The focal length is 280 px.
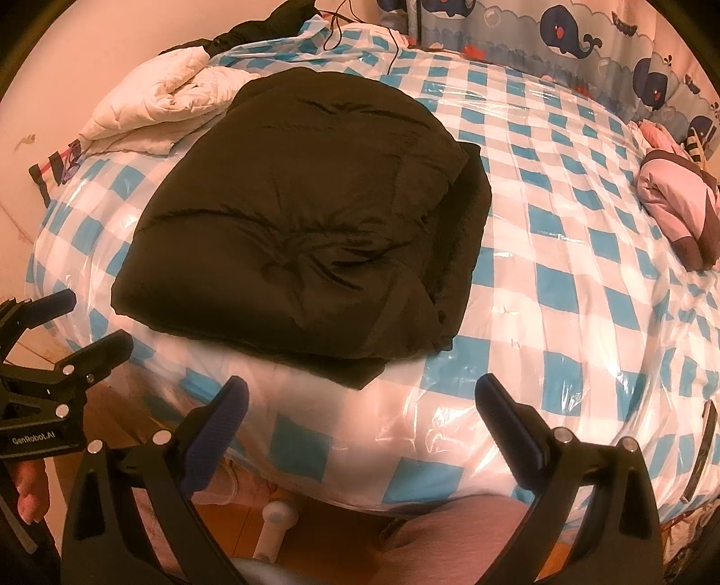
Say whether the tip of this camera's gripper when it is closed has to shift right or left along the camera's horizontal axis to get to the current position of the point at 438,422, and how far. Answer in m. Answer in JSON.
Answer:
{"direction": "right", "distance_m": 0.059}

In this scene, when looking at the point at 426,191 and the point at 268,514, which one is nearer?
the point at 426,191

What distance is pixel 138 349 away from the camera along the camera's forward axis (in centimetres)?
23.7

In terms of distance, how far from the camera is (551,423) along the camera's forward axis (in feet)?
0.59

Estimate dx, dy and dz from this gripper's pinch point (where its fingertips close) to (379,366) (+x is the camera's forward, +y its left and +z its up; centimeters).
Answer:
(7.8, -1.2, -1.3)

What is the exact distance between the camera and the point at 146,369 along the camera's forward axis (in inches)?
9.35

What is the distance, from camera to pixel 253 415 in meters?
0.21

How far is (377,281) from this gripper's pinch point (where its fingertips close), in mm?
56

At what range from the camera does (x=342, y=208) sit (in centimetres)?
16.1

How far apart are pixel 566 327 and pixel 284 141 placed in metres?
0.31

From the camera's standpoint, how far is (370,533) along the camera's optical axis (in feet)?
1.56

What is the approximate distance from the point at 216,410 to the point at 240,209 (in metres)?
0.12

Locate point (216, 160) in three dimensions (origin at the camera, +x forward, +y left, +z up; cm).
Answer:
(17.5, 11.4, 10.9)

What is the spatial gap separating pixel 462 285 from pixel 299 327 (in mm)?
134

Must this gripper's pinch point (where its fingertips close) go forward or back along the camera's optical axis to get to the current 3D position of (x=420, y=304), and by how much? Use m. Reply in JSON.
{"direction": "forward", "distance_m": 0.044}

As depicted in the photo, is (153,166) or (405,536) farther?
(153,166)

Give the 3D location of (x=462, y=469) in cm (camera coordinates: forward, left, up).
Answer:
(17.9, -8.0, -13.3)

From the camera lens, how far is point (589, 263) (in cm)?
26.4

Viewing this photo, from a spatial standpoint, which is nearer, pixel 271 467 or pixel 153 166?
pixel 271 467

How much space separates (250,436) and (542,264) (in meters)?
0.35

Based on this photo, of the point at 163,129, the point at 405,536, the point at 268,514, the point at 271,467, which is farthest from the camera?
the point at 268,514

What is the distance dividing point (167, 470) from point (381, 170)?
0.652ft

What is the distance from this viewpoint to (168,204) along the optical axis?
159 mm

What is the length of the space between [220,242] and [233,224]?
1.5 cm

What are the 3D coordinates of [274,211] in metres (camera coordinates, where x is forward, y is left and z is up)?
(0.158, 0.053, 0.055)

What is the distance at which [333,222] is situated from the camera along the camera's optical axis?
0.16 meters

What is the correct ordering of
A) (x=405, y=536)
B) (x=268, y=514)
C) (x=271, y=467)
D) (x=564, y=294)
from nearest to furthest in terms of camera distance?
(x=405, y=536) → (x=271, y=467) → (x=564, y=294) → (x=268, y=514)
